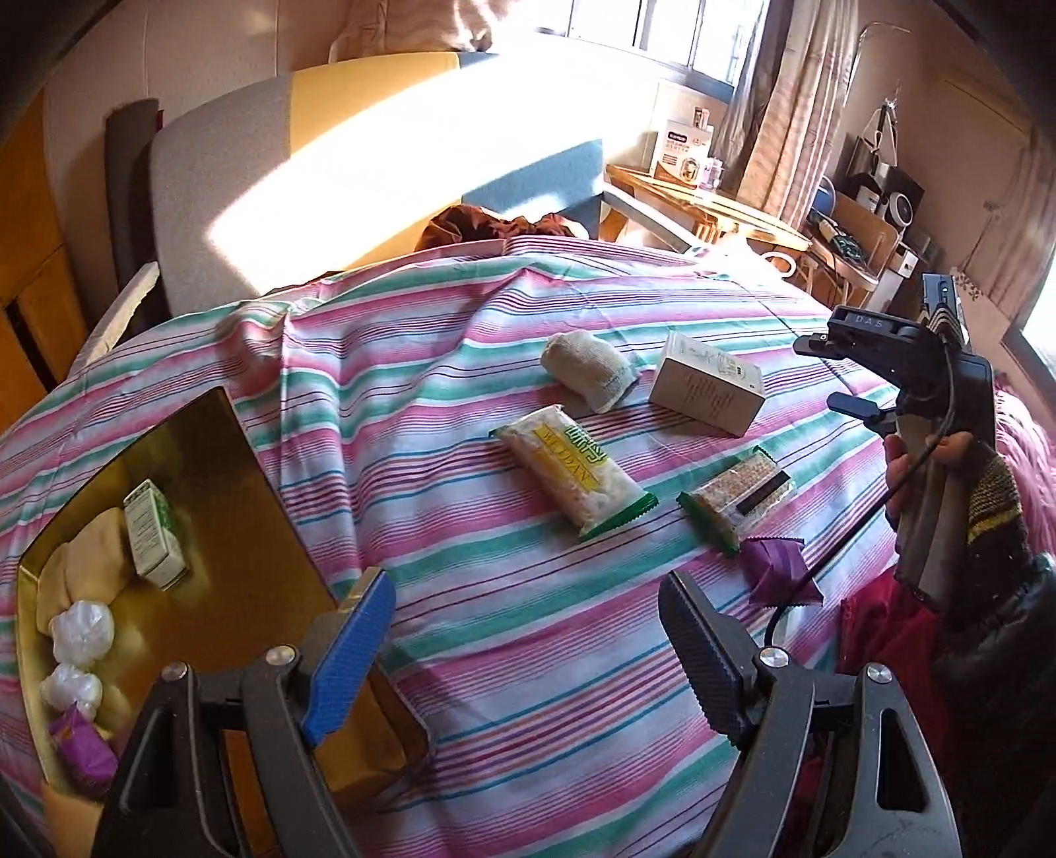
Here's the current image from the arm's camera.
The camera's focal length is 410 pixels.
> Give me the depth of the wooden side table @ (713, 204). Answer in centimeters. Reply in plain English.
The wooden side table @ (713, 204) lies at roughly 90.3 centimeters from the camera.
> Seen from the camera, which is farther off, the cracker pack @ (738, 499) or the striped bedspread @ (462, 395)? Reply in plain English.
Between the cracker pack @ (738, 499) and the striped bedspread @ (462, 395), the object deeper in the scene is the striped bedspread.
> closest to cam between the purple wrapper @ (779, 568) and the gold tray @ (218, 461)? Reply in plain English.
In the depth comparison of the purple wrapper @ (779, 568) and the gold tray @ (218, 461), the closer one is the purple wrapper.
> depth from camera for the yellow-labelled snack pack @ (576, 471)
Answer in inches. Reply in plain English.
The range from the camera to the yellow-labelled snack pack @ (576, 471) is 10.2 inches.
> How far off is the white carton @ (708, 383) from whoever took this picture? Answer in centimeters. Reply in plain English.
The camera is separated from the white carton @ (708, 383) by 31.4 centimeters.
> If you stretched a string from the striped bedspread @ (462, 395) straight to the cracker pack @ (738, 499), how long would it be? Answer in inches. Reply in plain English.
Between the striped bedspread @ (462, 395) and the cracker pack @ (738, 499), the distance is 9.0 inches.
